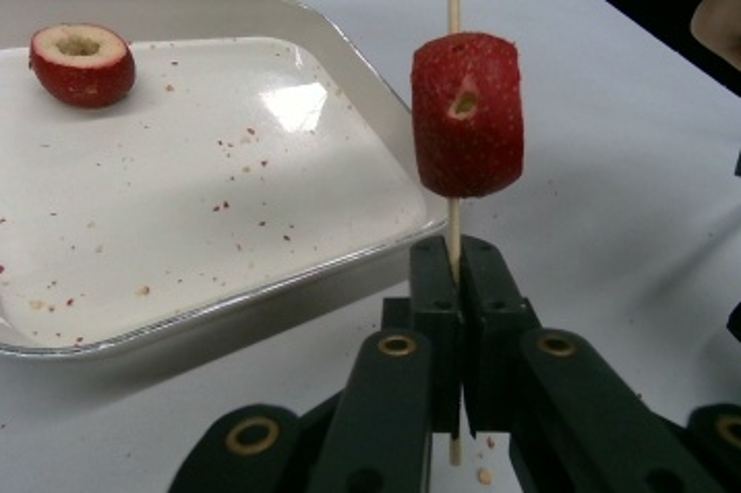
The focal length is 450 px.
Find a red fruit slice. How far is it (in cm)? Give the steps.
Pixel: (466, 65)
Edge pixels: (463, 33), (471, 195)
Apparent size = sqrt((471 - 463)^2 + (195 - 33)^2) = 162 px
Real size ≈ 2.8 cm
Depth = focal length * real size / apparent size = 450 * 2.8 / 162 = 7.8 cm
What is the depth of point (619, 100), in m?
0.294
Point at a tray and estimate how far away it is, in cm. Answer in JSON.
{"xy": [164, 206], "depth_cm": 14.3}
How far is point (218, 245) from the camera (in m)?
0.140
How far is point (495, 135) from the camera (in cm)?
7.7
